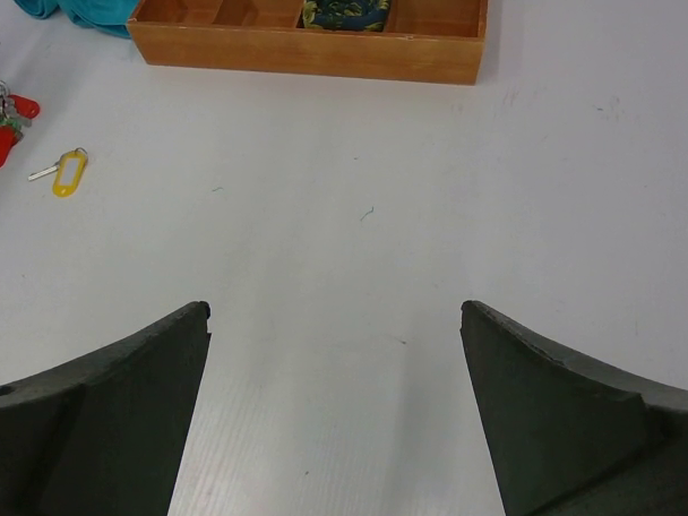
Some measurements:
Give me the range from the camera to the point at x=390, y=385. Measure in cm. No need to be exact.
Around 31 centimetres
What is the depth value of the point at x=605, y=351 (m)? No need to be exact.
Around 0.31 metres
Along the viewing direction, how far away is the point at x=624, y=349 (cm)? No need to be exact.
Around 30 centimetres
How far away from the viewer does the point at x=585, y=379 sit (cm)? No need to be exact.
Around 8 centimetres
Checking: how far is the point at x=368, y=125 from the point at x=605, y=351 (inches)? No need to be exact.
Around 11 inches
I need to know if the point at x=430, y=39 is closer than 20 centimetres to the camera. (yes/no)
No
